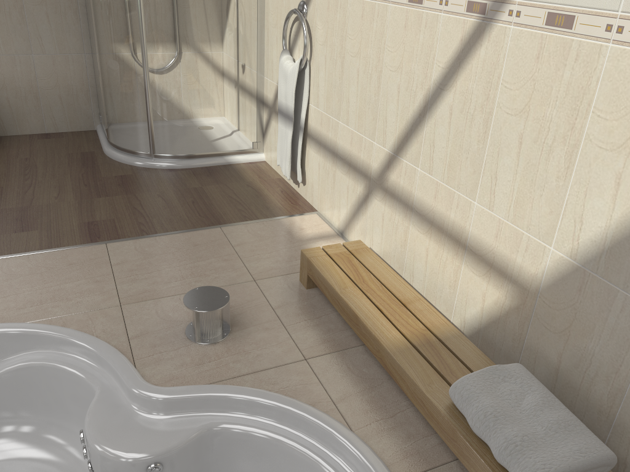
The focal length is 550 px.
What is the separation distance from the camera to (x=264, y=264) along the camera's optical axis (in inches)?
88.4

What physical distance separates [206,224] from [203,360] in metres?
0.96

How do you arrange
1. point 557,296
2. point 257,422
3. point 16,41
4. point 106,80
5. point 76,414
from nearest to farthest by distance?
point 557,296, point 257,422, point 76,414, point 106,80, point 16,41

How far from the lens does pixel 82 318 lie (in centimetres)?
186

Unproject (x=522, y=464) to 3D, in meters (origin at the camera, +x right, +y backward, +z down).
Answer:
(0.44, -1.15, 0.48)

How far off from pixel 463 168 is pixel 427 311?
47 centimetres

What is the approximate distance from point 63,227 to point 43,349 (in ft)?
2.66

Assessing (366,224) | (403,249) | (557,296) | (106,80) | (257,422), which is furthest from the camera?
(106,80)

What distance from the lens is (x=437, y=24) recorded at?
169 centimetres

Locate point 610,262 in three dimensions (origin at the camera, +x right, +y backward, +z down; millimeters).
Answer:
(680, -1259, 60)

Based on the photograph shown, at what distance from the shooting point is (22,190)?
2772mm

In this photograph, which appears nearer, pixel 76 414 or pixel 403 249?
pixel 76 414

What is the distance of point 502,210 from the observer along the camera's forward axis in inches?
61.0

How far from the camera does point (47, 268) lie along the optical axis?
6.99 feet

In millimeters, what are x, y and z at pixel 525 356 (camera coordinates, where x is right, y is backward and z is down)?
(599, -1554, 344)

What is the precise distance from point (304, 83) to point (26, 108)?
2003 millimetres

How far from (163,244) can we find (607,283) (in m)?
1.72

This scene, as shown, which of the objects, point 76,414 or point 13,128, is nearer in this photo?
point 76,414

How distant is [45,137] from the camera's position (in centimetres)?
354

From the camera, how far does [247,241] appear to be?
242cm

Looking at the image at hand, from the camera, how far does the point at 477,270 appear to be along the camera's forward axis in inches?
66.4

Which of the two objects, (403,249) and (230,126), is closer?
(403,249)

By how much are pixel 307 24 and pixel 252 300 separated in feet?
4.43
